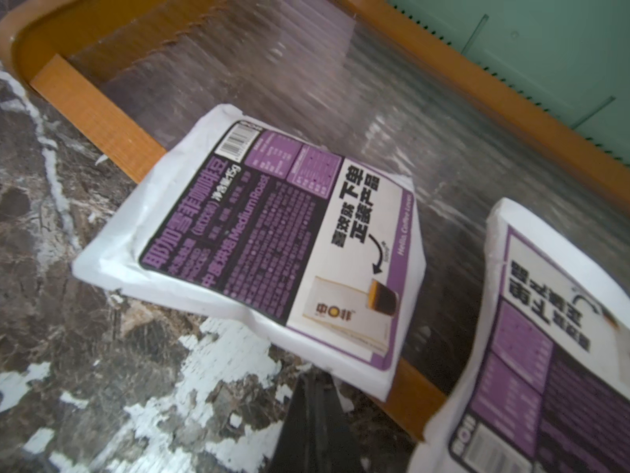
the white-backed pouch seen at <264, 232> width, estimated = 7.7 cm
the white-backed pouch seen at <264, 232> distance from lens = 10.2 cm
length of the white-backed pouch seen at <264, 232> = 11.7 cm
